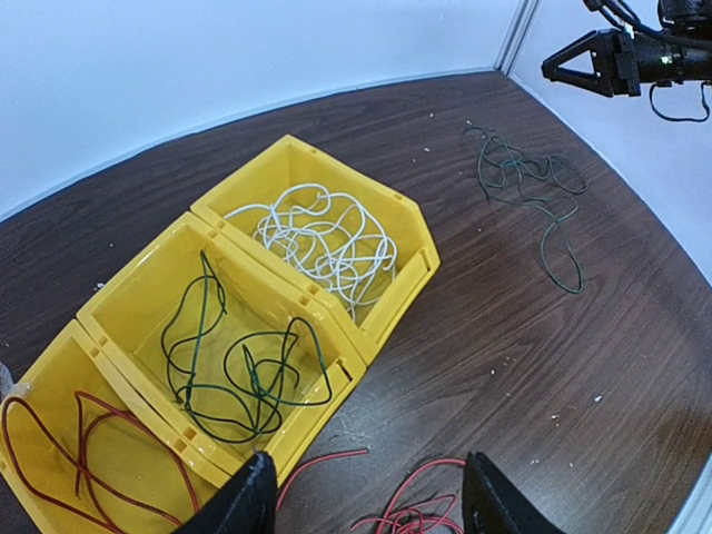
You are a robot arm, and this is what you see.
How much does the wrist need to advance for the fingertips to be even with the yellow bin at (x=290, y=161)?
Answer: 28.7 cm
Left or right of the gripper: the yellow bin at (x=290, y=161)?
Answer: left
